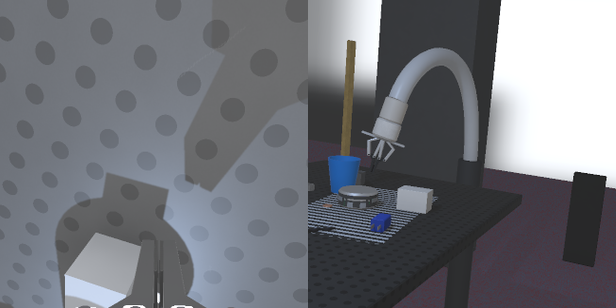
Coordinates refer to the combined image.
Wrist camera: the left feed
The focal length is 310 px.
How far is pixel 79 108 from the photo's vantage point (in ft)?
0.488

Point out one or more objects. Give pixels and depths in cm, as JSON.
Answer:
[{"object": "block", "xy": [101, 274], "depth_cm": 14.9}]

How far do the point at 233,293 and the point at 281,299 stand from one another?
2.5 cm

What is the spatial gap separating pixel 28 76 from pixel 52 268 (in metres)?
0.124

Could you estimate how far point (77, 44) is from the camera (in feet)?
0.450

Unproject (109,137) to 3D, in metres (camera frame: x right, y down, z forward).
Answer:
(-0.021, -0.008, 0.150)

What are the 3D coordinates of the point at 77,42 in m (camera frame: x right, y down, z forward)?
(-0.033, -0.047, 0.137)

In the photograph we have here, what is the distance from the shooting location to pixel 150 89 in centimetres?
13.5

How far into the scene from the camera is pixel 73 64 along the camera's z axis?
141mm

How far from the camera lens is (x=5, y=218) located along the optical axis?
194 mm

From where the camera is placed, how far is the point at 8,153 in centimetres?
17.2

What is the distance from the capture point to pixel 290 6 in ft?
0.359

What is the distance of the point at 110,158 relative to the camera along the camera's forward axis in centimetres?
15.5
